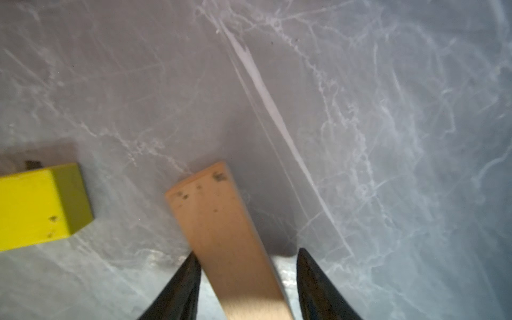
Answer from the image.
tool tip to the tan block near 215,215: 3.5cm
